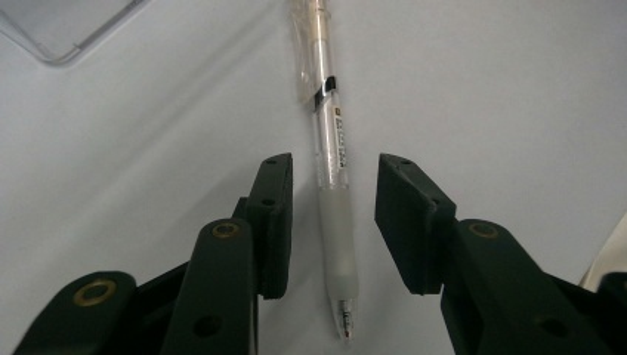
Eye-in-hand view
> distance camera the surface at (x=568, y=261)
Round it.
~13 centimetres
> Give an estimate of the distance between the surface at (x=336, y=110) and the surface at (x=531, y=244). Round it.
~10 centimetres
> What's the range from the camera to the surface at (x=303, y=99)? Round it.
~13 centimetres
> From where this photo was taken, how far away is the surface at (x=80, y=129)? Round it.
~12 centimetres
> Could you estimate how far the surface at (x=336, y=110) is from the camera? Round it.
~13 centimetres
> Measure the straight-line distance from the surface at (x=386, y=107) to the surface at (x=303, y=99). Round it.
~3 centimetres
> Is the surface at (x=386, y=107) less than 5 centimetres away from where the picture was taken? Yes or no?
No
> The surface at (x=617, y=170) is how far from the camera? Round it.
~14 centimetres
